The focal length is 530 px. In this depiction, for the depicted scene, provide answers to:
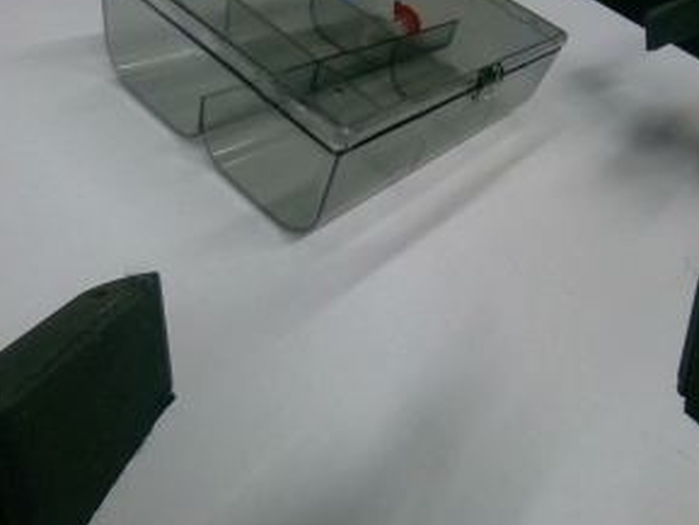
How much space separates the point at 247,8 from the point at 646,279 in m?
0.228

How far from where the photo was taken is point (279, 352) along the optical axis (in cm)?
16.7

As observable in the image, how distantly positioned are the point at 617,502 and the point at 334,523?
93 millimetres

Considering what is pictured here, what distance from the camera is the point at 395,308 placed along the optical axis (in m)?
0.190

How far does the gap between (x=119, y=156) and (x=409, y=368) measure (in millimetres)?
134

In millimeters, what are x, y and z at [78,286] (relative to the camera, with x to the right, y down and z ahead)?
(-82, 7, 163)

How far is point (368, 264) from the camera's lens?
20.0 cm

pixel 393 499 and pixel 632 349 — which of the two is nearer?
pixel 393 499

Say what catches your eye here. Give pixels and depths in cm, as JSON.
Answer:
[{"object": "small metal latch", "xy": [492, 81], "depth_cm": 22.9}]

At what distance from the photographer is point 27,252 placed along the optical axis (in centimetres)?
16.7

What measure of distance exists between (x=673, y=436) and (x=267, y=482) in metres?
0.147

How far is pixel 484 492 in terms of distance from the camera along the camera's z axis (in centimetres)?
15.4

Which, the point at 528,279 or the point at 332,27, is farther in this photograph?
the point at 332,27

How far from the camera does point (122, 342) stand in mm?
77

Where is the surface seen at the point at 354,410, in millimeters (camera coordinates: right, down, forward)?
(2, 45, 161)

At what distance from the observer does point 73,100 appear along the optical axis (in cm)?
21.4

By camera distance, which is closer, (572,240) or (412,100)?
(412,100)

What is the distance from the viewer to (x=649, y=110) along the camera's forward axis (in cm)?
36.6
